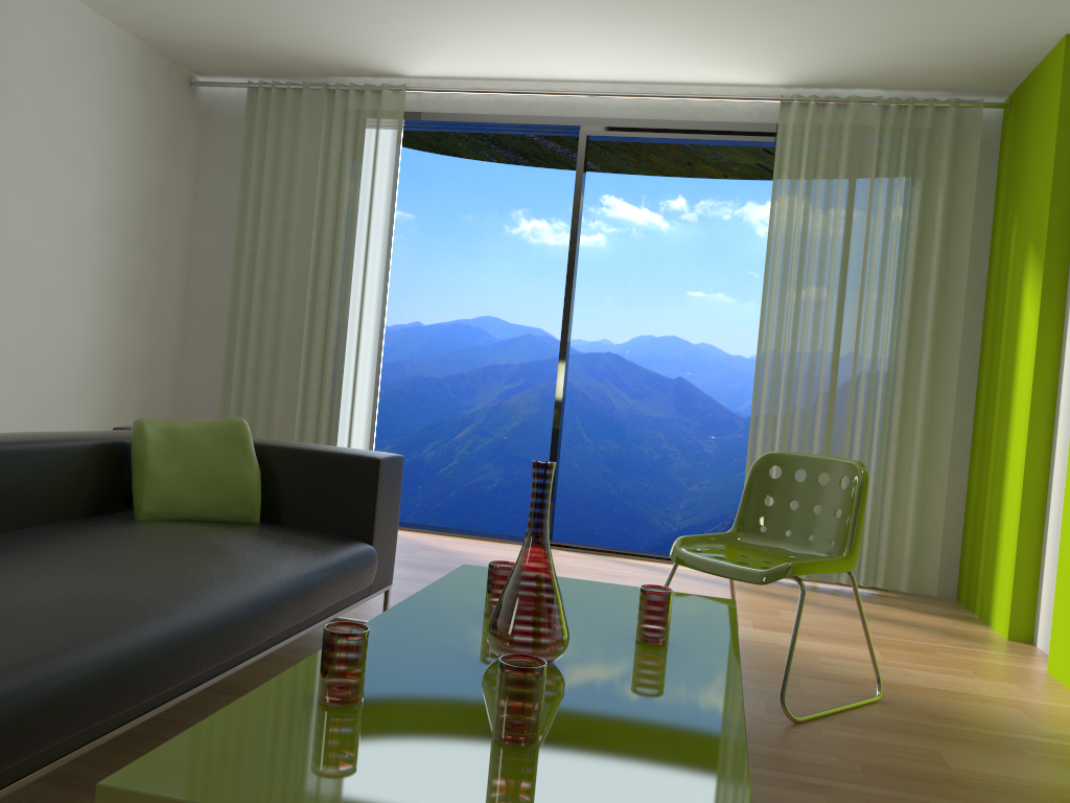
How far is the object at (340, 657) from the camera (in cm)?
153.5
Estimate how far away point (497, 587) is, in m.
2.192
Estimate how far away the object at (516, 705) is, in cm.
143.8
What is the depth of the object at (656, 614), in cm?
210.3
